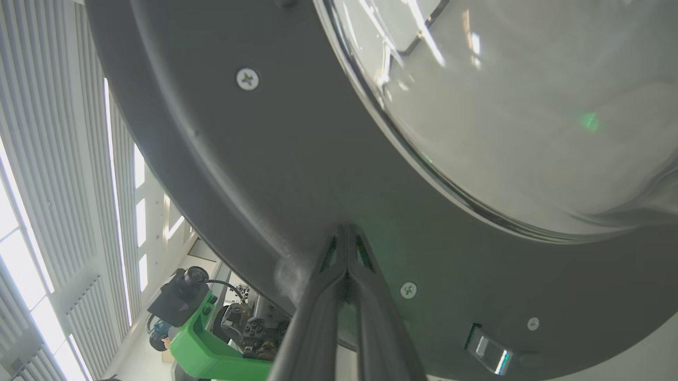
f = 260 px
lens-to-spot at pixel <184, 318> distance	20.3 cm.
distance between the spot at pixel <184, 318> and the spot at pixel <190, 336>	2.4 cm.
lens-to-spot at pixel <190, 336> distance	18.5 cm.
